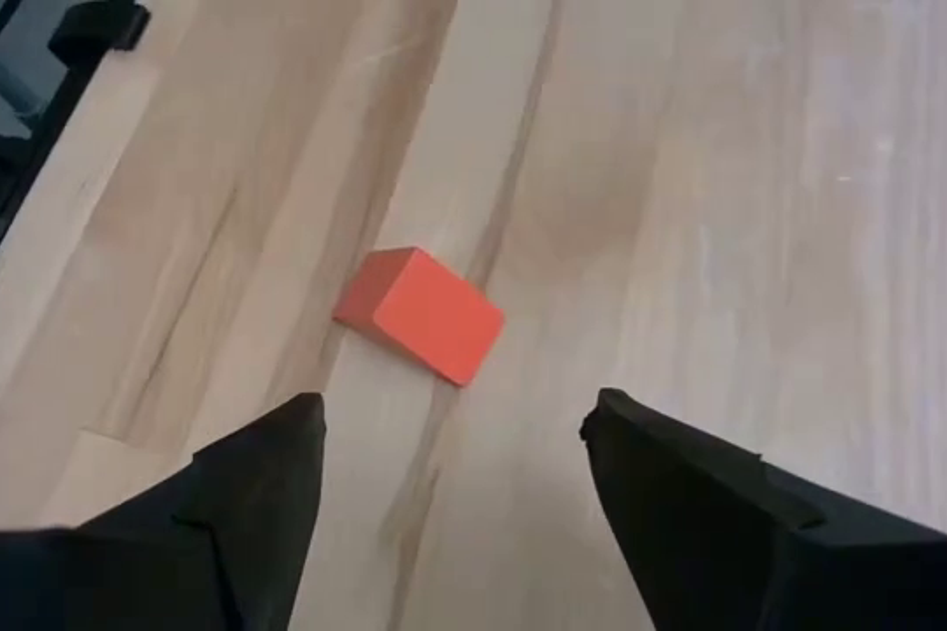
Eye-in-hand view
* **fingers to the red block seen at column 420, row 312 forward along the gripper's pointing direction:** 8 centimeters
